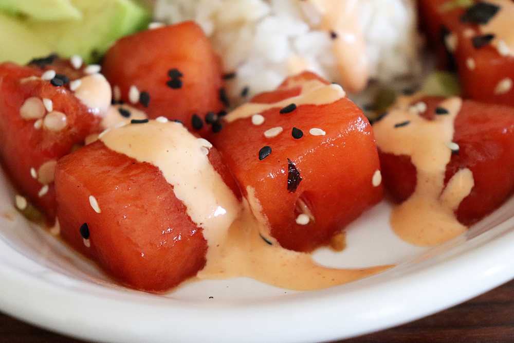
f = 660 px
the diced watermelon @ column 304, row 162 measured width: 2.7 centimeters
